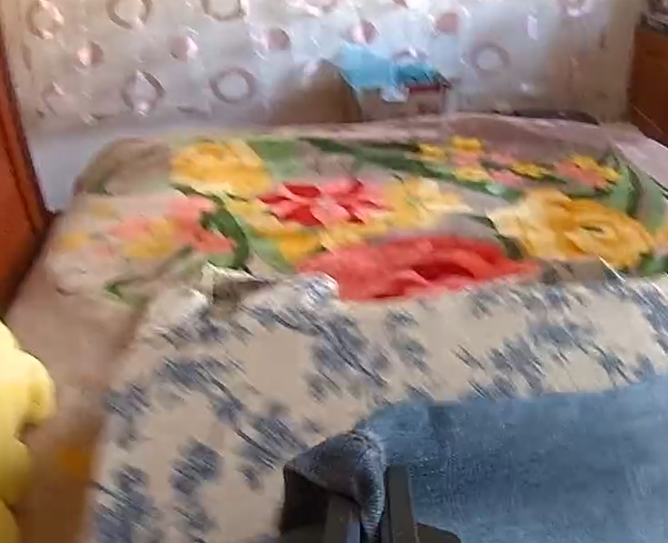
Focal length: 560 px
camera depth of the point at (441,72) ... 189.3cm.
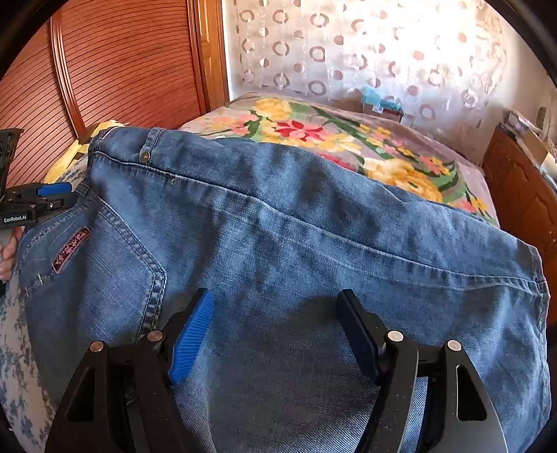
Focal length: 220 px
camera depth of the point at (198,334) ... 8.2cm.
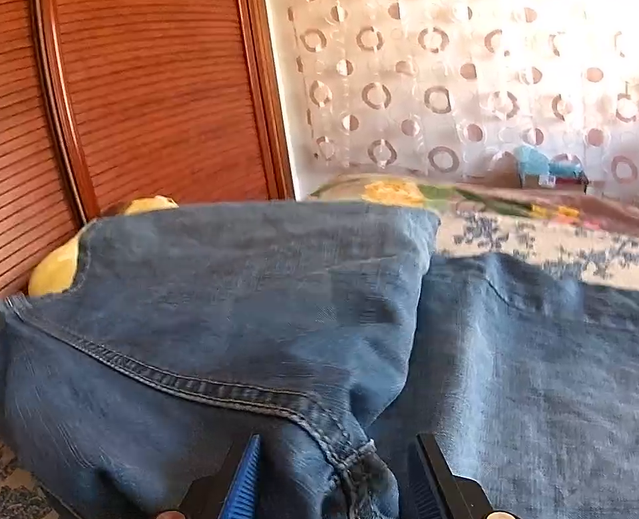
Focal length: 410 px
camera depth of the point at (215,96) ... 109.6cm.
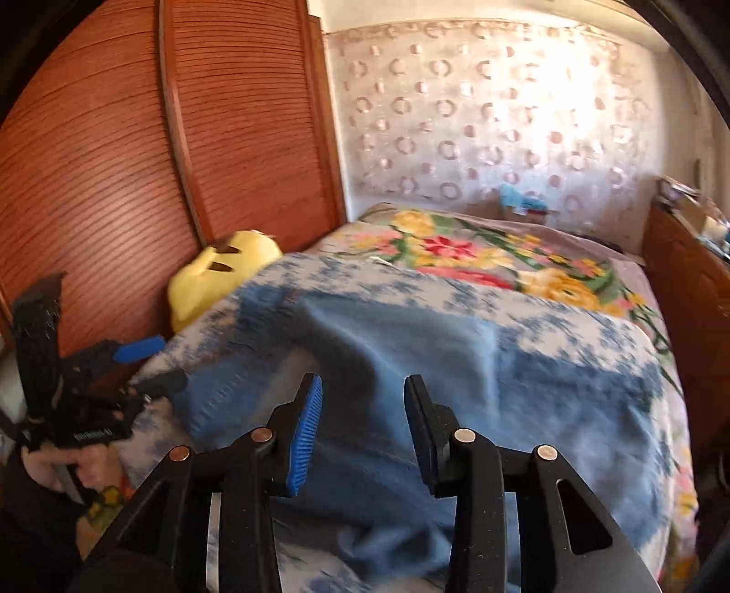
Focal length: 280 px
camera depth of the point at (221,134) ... 69.0cm.
